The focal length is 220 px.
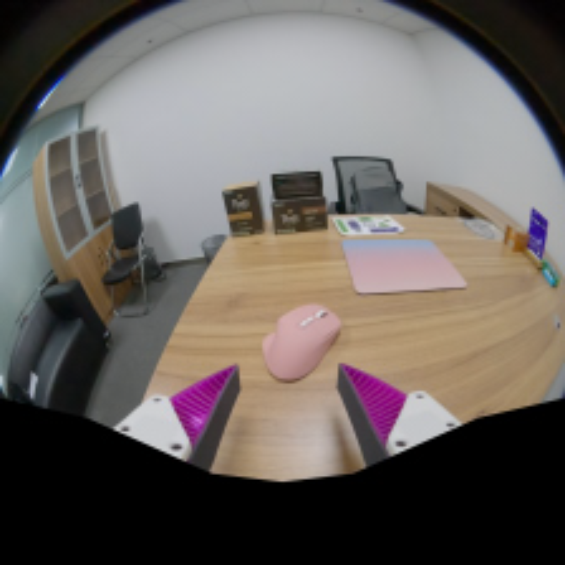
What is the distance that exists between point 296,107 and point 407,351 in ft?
5.805

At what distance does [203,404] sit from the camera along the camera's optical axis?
0.101m

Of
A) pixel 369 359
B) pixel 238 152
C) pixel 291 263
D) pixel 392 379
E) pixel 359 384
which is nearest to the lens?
pixel 359 384

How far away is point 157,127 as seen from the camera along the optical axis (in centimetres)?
132.9

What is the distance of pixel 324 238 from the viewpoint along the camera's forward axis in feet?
1.854

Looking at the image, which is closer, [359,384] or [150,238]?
[359,384]

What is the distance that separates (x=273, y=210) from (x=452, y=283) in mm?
471

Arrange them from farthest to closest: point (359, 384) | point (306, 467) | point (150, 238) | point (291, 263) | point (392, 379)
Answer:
point (150, 238) > point (291, 263) > point (392, 379) > point (306, 467) > point (359, 384)

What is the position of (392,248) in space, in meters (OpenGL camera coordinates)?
(0.264, 0.081, -0.484)

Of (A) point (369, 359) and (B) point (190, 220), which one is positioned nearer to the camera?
(A) point (369, 359)

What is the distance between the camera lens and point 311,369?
0.860ft

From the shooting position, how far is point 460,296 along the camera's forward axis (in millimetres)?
320

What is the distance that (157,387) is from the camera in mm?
256

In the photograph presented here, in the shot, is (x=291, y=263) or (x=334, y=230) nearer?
(x=291, y=263)

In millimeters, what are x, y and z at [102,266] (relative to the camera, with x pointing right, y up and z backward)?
(-1652, 144, -1494)

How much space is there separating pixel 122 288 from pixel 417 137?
122.14 inches

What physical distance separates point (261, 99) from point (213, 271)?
62.18 inches

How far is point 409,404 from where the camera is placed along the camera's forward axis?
8.3 cm

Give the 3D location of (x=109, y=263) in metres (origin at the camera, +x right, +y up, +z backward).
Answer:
(-1.632, 0.172, -1.590)

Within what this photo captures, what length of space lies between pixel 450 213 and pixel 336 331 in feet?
4.325

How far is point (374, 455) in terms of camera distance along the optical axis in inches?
2.54

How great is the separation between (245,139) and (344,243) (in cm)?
146.6

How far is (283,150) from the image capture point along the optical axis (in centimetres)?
151.5
